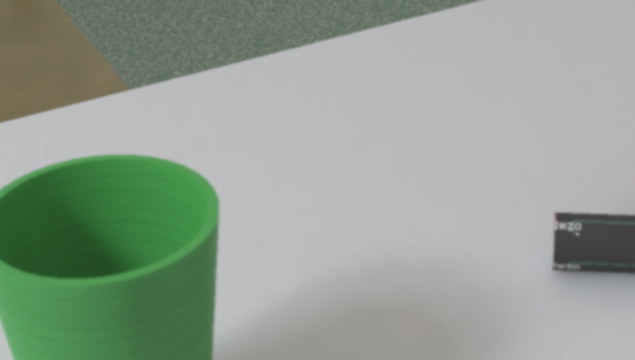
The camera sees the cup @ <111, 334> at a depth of 38.3 cm.
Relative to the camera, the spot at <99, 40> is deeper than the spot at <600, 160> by 222.0 cm.
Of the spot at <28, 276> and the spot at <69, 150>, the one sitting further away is the spot at <69, 150>.
